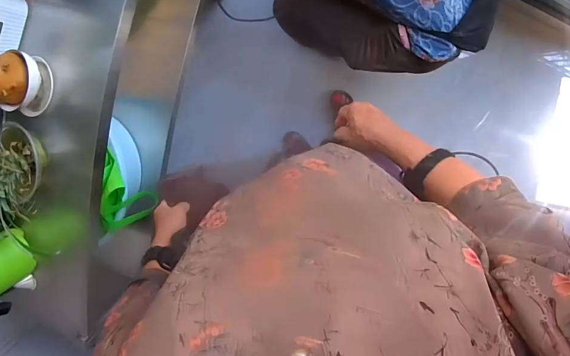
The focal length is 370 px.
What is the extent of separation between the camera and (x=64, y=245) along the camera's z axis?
2.027 feet

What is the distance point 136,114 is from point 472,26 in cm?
96.8

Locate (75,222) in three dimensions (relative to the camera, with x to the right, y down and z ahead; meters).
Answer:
(-0.384, 0.089, 0.603)

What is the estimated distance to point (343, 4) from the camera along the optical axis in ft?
2.586

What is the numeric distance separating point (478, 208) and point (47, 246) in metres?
0.741

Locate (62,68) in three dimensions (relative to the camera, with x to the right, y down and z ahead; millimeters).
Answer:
(-407, -190, 565)

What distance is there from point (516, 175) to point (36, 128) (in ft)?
5.166

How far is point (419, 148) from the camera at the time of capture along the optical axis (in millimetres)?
462

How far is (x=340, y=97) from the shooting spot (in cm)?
129.4

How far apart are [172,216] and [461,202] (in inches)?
18.10

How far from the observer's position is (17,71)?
472mm

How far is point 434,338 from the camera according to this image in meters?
0.169

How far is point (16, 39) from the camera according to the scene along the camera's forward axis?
523mm

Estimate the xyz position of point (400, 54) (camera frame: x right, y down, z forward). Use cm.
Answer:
(27.4, -28.7, 81.1)

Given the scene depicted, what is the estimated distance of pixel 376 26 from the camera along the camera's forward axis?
793 millimetres

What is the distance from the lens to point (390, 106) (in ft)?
4.236
